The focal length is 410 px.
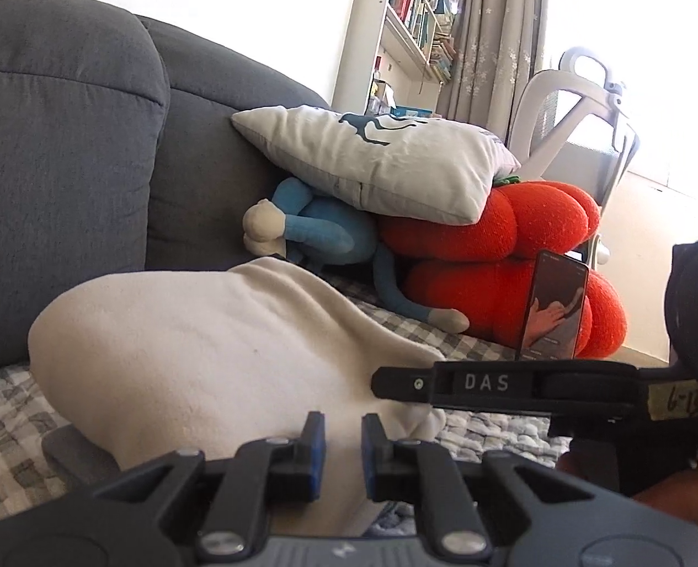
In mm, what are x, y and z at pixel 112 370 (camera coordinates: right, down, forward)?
(-88, 31, 133)

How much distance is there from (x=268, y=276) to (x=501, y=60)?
2.167 metres

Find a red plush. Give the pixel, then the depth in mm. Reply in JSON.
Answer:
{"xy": [513, 246], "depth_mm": 528}

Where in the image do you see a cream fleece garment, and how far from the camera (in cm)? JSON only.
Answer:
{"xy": [216, 346], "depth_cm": 17.1}

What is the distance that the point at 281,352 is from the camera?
197 millimetres

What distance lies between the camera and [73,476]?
0.497ft

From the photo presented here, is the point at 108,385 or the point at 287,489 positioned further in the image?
the point at 108,385

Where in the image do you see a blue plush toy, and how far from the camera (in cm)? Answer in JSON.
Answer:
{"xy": [315, 235], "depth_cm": 51.8}

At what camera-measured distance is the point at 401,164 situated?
0.507 metres

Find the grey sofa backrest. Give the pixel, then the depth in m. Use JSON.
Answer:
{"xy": [44, 158], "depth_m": 0.271}

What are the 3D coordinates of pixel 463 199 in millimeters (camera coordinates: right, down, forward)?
(135, -102, 471)

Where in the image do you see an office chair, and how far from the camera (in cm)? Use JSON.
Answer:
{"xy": [580, 119], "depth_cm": 88.8}

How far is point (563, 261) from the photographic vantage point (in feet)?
1.546

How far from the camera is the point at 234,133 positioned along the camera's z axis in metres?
0.574

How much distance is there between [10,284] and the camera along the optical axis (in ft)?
0.789

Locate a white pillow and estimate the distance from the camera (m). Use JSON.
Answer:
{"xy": [387, 158], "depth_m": 0.514}

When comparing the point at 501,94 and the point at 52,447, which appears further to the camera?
the point at 501,94

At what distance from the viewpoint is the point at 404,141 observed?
536 millimetres

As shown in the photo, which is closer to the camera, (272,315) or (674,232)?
(272,315)

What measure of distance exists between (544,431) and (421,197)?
301mm

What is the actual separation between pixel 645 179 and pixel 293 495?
2.574 m

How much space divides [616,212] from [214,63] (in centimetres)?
222.9

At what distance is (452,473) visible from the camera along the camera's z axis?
8.0 cm
